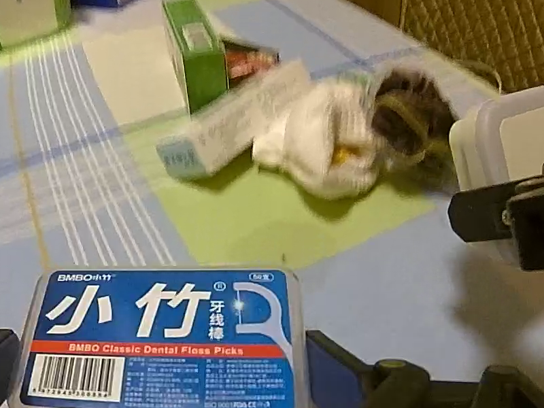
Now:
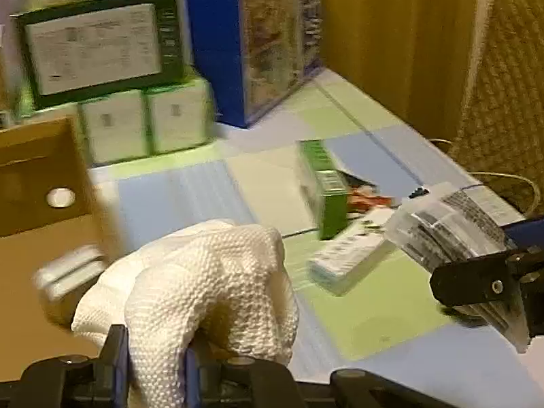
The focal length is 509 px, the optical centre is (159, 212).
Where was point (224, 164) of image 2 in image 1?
[80, 50]
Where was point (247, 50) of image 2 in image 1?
out of view
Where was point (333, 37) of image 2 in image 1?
out of view
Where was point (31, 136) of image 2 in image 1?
out of view
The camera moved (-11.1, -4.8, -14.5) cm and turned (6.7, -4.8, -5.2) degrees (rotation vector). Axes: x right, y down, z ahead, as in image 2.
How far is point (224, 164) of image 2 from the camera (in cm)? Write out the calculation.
Match in image 1: (80, 50)
Lens distortion: too large to triangulate
Depth by eye ≈ 65.6 cm
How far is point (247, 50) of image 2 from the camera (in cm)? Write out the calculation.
Match in image 1: out of view, so can't triangulate
Depth by eye ≈ 66.5 cm
